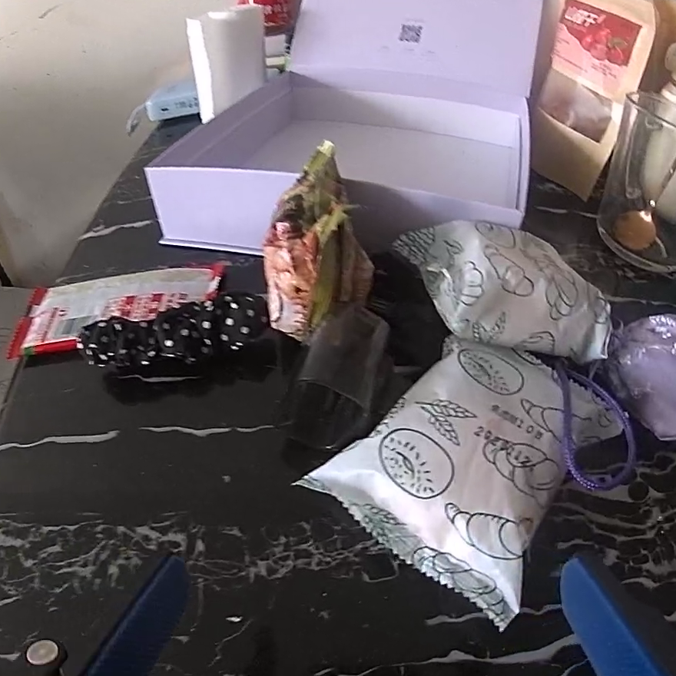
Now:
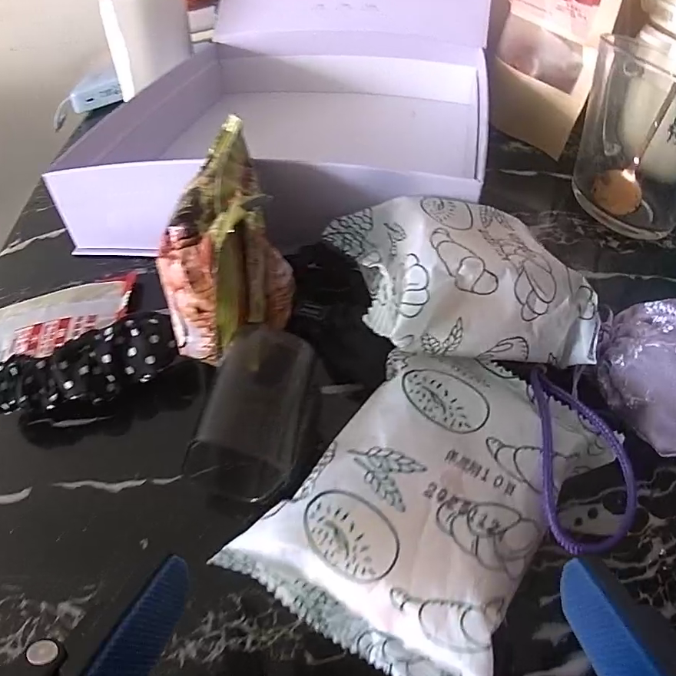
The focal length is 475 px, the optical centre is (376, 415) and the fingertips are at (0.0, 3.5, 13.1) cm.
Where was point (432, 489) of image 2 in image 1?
[480, 430]
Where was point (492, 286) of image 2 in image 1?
[529, 290]
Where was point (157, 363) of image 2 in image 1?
[250, 333]
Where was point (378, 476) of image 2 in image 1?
[439, 419]
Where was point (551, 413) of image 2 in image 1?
[571, 391]
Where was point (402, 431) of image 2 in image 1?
[458, 389]
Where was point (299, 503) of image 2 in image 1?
[375, 438]
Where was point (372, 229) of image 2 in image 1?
[434, 244]
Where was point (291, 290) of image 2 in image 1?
[370, 284]
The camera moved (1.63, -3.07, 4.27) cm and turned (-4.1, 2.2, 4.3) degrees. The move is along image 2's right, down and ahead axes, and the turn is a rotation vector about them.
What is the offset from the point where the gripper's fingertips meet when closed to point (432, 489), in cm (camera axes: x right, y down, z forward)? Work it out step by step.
Match in image 1: (480, 430)
Lens distortion: small
With the camera's turn undone = (480, 430) rotated by (4.1, -2.2, -4.3) degrees = (461, 389)
Parallax in y = 389 - 489 = -100 px
Pixels from centre = 389 - 415 = -26 px
Depth = (focal length * move down - pixels from centre * move ahead) / parallax = (475 * (-3.07) - (-26) * 4.27) / (-100) = (-1458.25 - (-111.02)) / (-100) = -1347.23 / (-100) = 13.5 cm
Right of the camera = (x - centre x) * depth / focal length = (432 - 376) * 13.5 / 475 = 1.6 cm
Down from the camera = (y - centre y) * depth / focal length = (489 - 415) * 13.5 / 475 = 2.1 cm
From the fingertips = (right, down, depth) - fingertips = (1.6, 2.1, 13.5) - (0.0, 3.5, 13.1) = (1.6, -1.4, 0.4) cm
Between the fingers? maybe
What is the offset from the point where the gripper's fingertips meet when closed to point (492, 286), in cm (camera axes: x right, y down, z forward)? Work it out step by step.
Match in image 1: (529, 290)
Lens distortion: too large to triangulate
Estimated depth: about 14.5 cm
Right of the camera: about 3.7 cm
Down from the camera: about -4.1 cm
From the fingertips = (right, down, depth) - fingertips = (3.7, -4.1, 14.5) - (0.0, 3.5, 13.1) = (3.7, -7.6, 1.4) cm
Between the fingers? no
